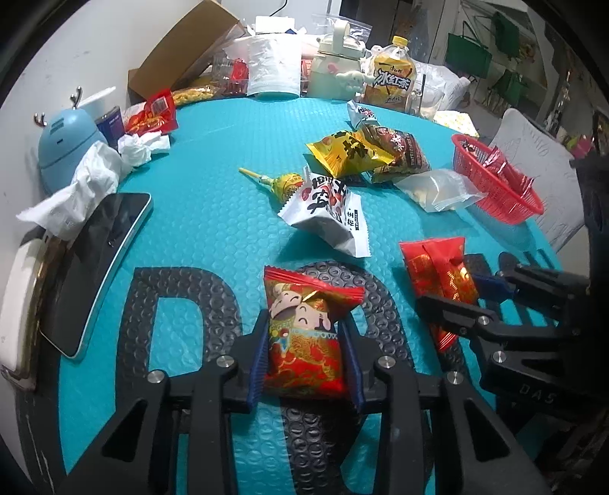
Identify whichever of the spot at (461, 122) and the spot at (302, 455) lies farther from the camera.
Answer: The spot at (461, 122) is deeper.
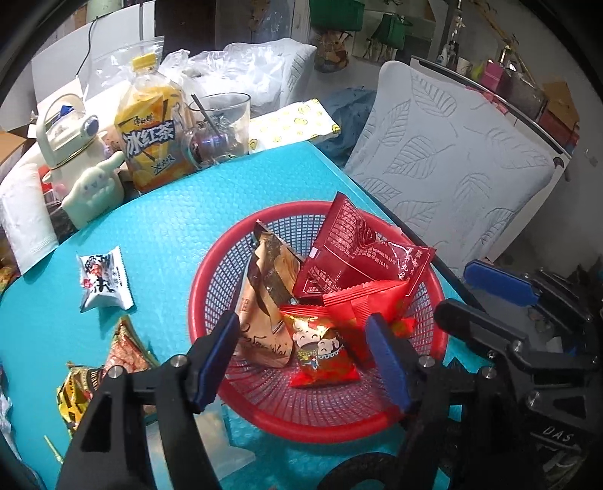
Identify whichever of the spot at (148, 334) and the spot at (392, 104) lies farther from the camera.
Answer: The spot at (392, 104) is deeper.
